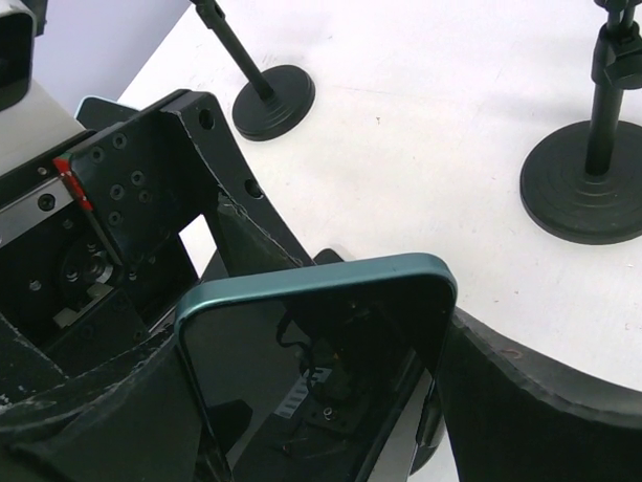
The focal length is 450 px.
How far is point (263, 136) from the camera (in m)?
0.55
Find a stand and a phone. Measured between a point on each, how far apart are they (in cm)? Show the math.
Stand: pixel (601, 175), depth ≈ 35.6 cm
Phone: pixel (311, 341), depth ≈ 11.3 cm
Offset in the image plane ≈ 23.8 cm
Depth offset = 35.6 - 11.3 = 24.3 cm
Distance = sqrt(offset in the image plane^2 + depth offset^2) = sqrt(23.8^2 + 24.3^2) = 34.0 cm
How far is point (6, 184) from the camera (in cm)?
14.2
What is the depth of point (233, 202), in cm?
17.7
